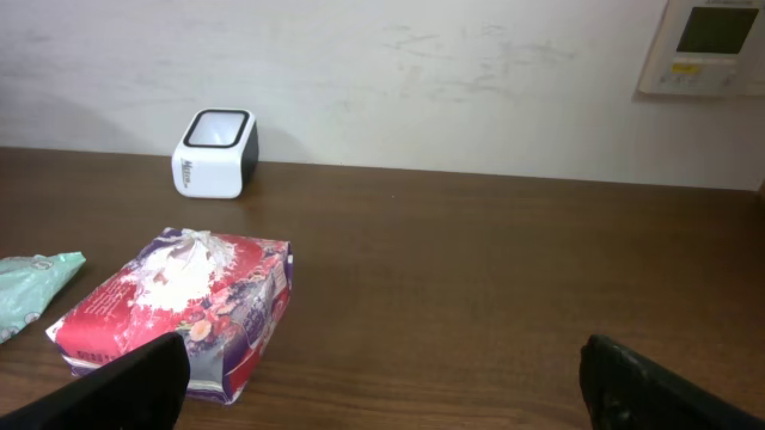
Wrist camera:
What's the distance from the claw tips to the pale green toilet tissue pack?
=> 0.37 m.
